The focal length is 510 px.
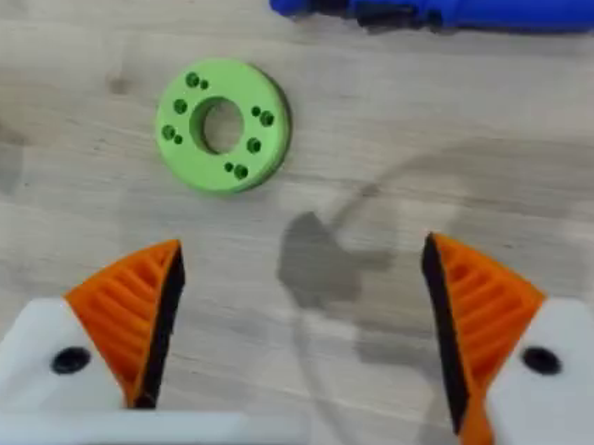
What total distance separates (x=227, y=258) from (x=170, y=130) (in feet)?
0.315

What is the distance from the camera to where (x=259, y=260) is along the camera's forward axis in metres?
0.355

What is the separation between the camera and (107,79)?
0.371m

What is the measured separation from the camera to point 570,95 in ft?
1.007

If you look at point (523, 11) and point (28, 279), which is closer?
point (523, 11)

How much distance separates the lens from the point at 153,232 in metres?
0.371

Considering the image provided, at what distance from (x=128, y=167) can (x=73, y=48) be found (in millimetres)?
97

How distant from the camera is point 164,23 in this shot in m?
0.358

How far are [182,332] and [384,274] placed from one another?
15.1 cm

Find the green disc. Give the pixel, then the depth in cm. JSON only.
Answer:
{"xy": [224, 126], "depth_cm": 35.2}

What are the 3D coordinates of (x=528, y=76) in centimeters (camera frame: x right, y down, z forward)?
(14.0, -8.8, 31.1)

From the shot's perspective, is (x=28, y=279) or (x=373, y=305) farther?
(x=28, y=279)

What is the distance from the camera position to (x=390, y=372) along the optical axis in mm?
340

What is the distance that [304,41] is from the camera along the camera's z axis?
1.110 feet

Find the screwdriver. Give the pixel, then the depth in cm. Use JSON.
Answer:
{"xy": [467, 3], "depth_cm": 28.2}

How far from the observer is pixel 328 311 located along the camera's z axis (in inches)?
13.65

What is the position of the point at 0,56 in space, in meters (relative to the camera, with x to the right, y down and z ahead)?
(-0.226, -0.127, 0.388)

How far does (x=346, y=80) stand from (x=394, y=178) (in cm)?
7.1

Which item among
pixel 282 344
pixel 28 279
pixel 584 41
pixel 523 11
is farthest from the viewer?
pixel 28 279
